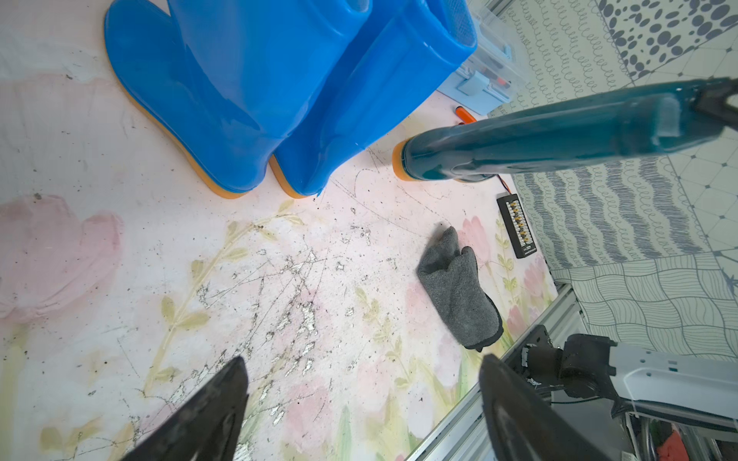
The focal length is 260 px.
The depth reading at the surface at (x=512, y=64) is 58.0 centimetres.
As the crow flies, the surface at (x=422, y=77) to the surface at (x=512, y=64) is 54.0 centimetres.
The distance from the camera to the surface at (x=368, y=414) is 34.9 centimetres.
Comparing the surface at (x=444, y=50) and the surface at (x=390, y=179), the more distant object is the surface at (x=390, y=179).
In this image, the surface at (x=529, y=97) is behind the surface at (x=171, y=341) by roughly 43.1 centimetres.
